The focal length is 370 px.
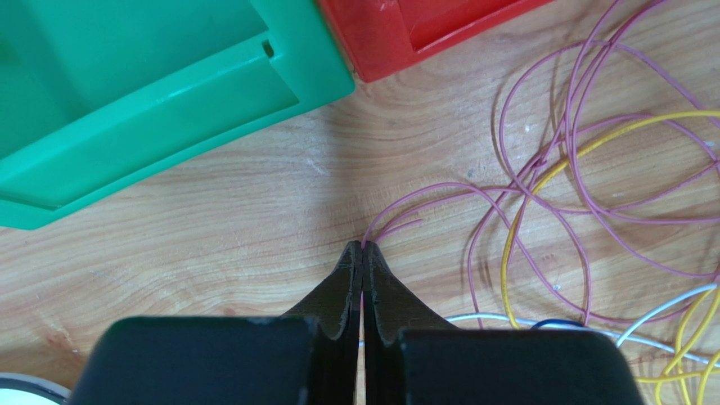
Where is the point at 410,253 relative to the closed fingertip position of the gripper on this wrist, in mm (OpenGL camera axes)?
(20, -1, -3)

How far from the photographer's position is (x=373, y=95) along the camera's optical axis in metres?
0.130

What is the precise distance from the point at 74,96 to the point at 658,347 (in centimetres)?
26.2

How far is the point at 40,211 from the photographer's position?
113 millimetres

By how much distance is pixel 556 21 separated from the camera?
0.118 meters

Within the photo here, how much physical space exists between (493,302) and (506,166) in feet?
0.200

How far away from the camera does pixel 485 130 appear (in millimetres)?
132

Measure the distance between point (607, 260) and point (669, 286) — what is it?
3.0cm

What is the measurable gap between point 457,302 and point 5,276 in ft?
0.679

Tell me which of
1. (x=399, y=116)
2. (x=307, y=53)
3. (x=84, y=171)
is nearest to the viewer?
(x=307, y=53)

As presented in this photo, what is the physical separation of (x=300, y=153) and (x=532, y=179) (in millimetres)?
88

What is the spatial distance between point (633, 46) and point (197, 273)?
187mm

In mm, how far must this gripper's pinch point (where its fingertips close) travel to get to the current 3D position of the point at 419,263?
24

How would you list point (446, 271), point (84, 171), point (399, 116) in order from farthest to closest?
point (446, 271)
point (399, 116)
point (84, 171)

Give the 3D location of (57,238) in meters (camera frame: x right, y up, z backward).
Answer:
(-0.135, -0.014, -0.158)

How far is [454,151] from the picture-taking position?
0.135m

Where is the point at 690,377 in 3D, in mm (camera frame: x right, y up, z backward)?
(151, -80, -169)

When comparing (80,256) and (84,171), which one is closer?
(84,171)

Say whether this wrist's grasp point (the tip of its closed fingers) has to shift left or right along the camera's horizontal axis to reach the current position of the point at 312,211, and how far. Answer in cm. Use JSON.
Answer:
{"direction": "left", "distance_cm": 2.0}

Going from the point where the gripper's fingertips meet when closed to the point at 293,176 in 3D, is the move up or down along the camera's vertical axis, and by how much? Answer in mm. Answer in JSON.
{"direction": "up", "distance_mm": 30}

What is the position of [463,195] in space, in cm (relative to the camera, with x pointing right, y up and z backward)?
(3.8, 0.4, -14.1)

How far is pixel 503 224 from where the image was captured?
145 millimetres

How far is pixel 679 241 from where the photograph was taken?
144mm

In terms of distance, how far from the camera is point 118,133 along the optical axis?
0.094 meters

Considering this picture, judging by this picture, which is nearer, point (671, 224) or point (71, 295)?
point (671, 224)

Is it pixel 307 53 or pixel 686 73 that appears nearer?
pixel 307 53

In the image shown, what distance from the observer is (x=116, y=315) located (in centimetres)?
17.3
